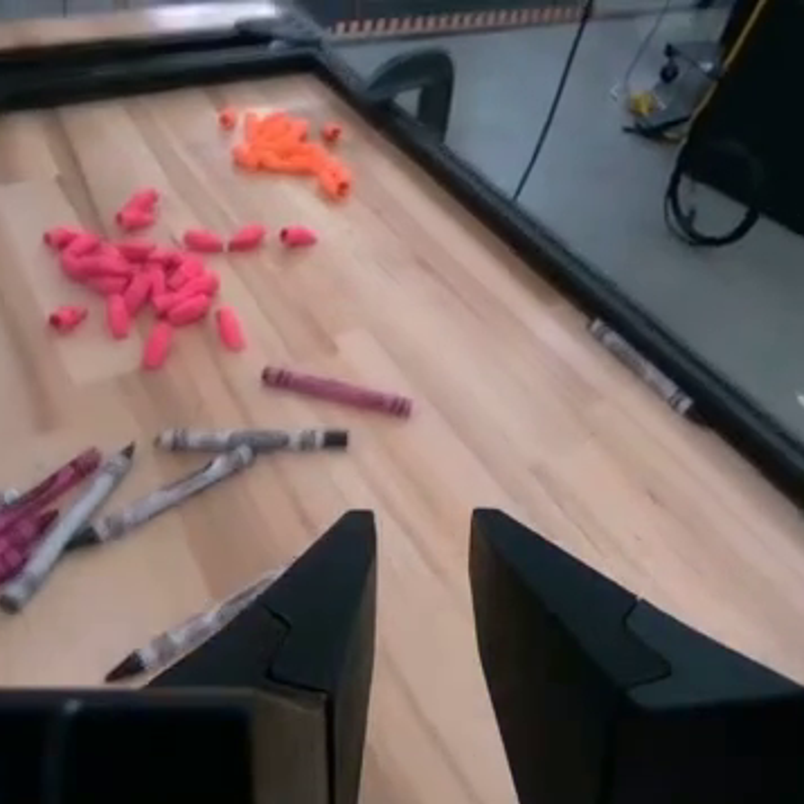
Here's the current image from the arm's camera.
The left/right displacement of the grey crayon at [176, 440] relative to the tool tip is 0.097 m left.
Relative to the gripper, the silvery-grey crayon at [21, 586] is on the left.
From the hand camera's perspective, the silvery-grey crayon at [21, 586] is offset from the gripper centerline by 0.109 m down.
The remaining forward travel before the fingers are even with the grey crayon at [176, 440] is 0.223 m.
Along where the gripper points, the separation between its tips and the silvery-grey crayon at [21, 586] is 0.145 m.
